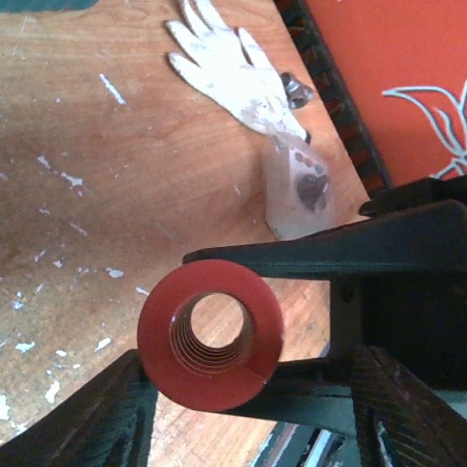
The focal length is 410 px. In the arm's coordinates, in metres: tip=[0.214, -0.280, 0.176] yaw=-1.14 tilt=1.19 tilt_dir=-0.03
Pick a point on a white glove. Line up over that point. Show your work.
White glove: pixel (230, 70)
Spot straight below the gripper: (2, 411)
Offset right in the image ~ 0.120 m
Offset up in the image ~ 0.339 m
Image right, in the arm's axes = (cos(yaw), sin(yaw)) = (cos(-1.14), sin(-1.14)) = (0.418, -0.909)
Image up, in the arm's axes = (-sin(yaw), cos(yaw)) = (0.909, 0.418)
Move = offset right * image right + offset up * image up = 0.120 * (0.418, -0.909) + 0.339 * (0.909, 0.418) = (0.358, 0.033) m
Target = tip + move = (0.214, -0.280) + (0.358, 0.033) = (0.572, -0.247) m
Distance to move = sqrt(0.358**2 + 0.033**2) = 0.360 m
Lined up before moving (within 0.02 m)? 0.360 >= 0.02, so no
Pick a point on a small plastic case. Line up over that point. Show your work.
Small plastic case: pixel (300, 192)
Spot straight below the gripper: (2, 411)
Offset right in the image ~ 0.197 m
Offset up in the image ~ 0.209 m
Image right, in the arm's axes = (cos(yaw), sin(yaw)) = (cos(-1.14), sin(-1.14)) = (0.418, -0.909)
Image up, in the arm's axes = (-sin(yaw), cos(yaw)) = (0.909, 0.418)
Move = offset right * image right + offset up * image up = 0.197 * (0.418, -0.909) + 0.209 * (0.909, 0.418) = (0.272, -0.092) m
Target = tip + move = (0.214, -0.280) + (0.272, -0.092) = (0.486, -0.372) m
Distance to move = sqrt(0.272**2 + (-0.092)**2) = 0.287 m
Lined up before moving (within 0.02 m)? 0.287 >= 0.02, so no
